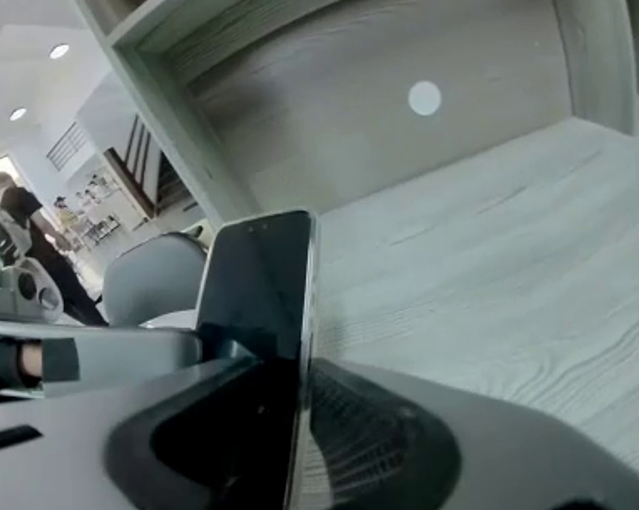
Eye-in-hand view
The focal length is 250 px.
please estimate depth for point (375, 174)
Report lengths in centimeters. 37.9 centimeters.
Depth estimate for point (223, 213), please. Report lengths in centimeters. 28.0 centimeters.
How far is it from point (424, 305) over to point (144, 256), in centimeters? 55.0 centimeters.
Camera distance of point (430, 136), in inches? 13.6 inches.
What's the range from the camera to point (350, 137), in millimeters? 344 millimeters.
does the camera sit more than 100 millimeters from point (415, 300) Yes.
